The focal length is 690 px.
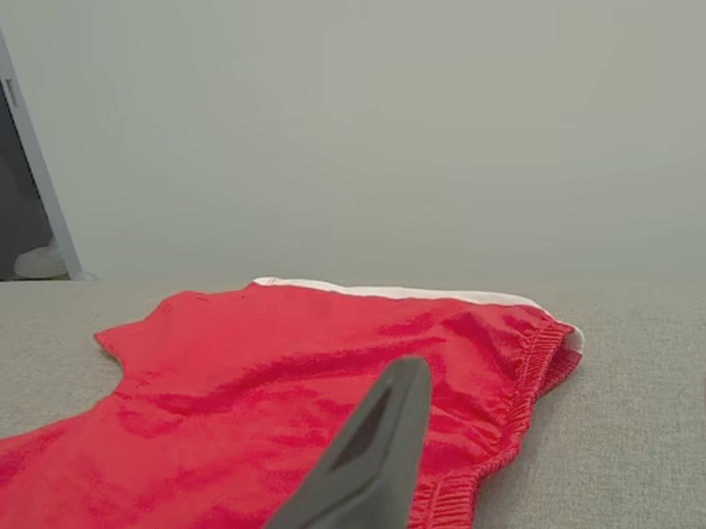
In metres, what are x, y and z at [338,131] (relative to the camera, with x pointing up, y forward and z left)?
(0.161, 0.894, 0.013)

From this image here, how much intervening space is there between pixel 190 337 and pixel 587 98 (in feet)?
1.671

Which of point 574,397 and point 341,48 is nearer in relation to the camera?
point 574,397

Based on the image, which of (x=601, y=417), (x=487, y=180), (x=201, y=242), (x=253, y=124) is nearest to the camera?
(x=601, y=417)

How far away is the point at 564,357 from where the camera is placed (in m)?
0.370

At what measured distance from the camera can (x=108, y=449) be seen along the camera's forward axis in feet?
1.216

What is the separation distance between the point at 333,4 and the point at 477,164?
0.778 feet

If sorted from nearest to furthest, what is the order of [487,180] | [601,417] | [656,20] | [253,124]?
[601,417] → [656,20] → [487,180] → [253,124]

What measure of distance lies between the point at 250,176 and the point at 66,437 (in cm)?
61.6

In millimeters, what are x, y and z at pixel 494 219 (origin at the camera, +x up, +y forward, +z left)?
(57, 855, -171)

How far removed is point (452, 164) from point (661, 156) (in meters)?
0.251

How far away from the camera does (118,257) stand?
1104 mm

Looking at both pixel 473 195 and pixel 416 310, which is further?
pixel 473 195

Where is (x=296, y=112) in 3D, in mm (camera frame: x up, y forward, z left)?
(182, 907, 62)

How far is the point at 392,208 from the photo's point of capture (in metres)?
0.906

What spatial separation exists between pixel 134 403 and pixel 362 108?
54.6 cm

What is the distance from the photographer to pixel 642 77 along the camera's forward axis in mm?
726

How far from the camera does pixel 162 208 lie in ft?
3.410

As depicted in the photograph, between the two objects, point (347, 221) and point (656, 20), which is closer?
point (656, 20)

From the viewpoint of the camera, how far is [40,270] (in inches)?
78.32

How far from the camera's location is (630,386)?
0.357 metres

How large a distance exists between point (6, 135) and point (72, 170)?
0.980 meters

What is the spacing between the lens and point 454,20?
790 millimetres
